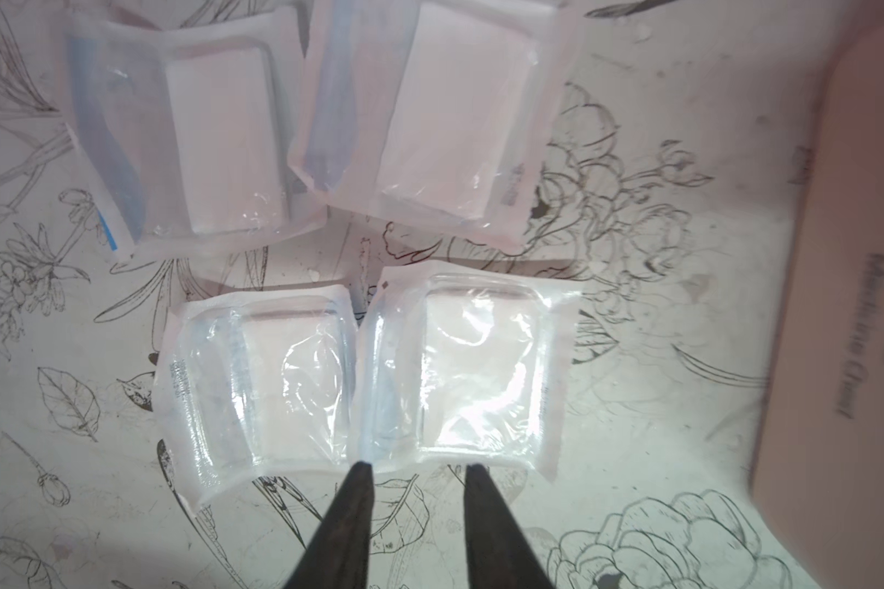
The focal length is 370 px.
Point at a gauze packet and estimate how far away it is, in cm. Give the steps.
Pixel: (440, 61)
Endpoints: (305, 64), (550, 127)
Size in the image = √((550 − 305)² + (127 − 64)²) = 253 px
Actual size ≈ 10.2 cm
Depth = focal length × actual size / size in the image = 370 × 10.2 / 253 = 14.9 cm
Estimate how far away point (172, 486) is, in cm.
21.6
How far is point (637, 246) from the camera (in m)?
0.163
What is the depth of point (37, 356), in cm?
20.9
